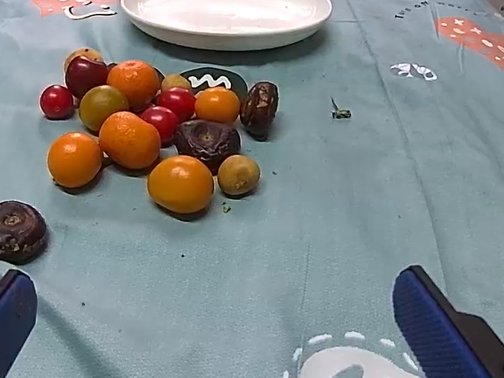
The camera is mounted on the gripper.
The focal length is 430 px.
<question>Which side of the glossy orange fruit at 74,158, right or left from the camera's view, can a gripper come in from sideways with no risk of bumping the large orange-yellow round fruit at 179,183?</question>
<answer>left</answer>
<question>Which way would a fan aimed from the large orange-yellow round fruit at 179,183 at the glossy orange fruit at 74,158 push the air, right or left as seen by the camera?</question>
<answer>left</answer>
